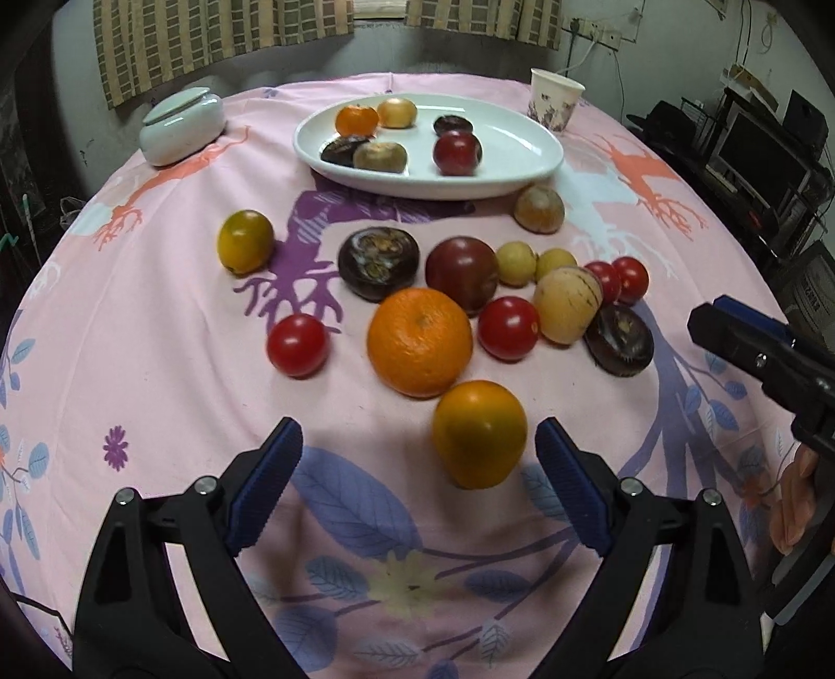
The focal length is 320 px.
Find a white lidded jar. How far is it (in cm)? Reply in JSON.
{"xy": [182, 126], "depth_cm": 26.5}
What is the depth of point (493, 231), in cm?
21.6
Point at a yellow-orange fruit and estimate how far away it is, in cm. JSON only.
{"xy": [479, 433], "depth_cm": 10.8}
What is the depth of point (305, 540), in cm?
10.5
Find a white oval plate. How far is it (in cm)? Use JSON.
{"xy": [521, 157], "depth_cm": 27.6}
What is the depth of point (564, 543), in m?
0.11
